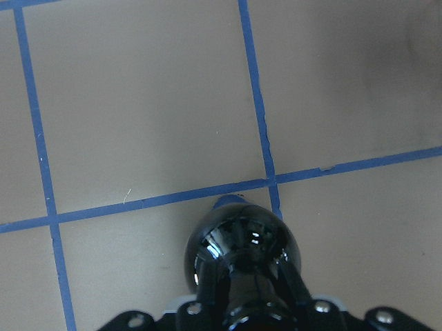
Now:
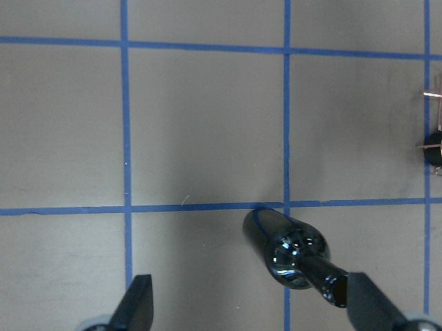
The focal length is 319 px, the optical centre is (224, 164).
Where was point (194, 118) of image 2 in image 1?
[121, 83]
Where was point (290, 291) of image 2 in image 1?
hidden
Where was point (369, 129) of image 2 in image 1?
[378, 52]
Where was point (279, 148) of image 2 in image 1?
[247, 103]
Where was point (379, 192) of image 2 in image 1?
[410, 141]
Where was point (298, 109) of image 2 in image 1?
[266, 44]
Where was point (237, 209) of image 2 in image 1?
[200, 198]
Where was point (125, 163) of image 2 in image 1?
[40, 160]
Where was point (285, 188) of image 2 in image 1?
[266, 158]
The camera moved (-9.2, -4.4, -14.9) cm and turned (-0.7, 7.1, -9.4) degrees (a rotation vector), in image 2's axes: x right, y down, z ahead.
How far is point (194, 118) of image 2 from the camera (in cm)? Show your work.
Match in image 1: (121, 83)
Lens distortion: small
Without the rotation = (121, 83) rotated by (0.7, -7.1, 9.4) degrees = (91, 55)
Disparity in x = 91 − 194 = -103 px
Pixels from centre = 91 − 224 = -133 px
Depth = (focal length × move right − pixels from centre × move ahead) ÷ disparity = (319 × (-9.2) − (-133) × (-14.9)) ÷ (-103) = (-2934.8 − 1981.7) ÷ (-103) = -4916.5 ÷ (-103) = 47.7 cm
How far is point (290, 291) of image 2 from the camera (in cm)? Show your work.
Match in image 1: hidden, so can't triangulate
Depth ≈ 50.4 cm
